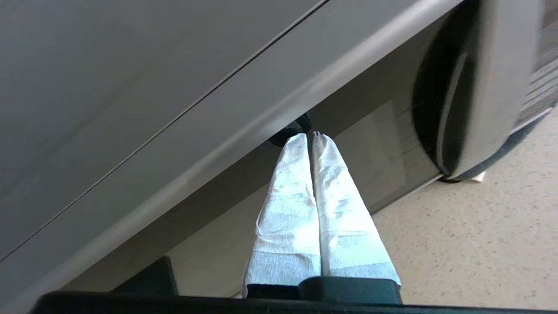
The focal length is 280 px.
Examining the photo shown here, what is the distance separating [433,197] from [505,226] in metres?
0.072

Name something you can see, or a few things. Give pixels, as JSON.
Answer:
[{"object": "curved silver handle", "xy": [480, 87]}, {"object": "door glass", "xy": [375, 144]}]

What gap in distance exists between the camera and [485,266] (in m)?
0.287

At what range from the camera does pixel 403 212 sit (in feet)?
1.103

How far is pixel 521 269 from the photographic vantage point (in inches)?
10.84

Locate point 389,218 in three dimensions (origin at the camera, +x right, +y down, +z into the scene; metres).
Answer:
(0.133, 0.075, 0.340)

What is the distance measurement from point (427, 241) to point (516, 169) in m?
0.125

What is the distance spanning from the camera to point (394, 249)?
1.073 ft

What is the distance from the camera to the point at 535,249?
0.905 ft

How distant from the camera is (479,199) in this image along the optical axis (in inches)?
12.14

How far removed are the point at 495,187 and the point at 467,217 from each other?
45mm

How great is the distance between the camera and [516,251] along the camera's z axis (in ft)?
0.921

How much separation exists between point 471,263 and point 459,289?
3.0cm

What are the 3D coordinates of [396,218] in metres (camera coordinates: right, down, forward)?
(0.141, 0.074, 0.337)

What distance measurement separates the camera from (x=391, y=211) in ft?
1.122
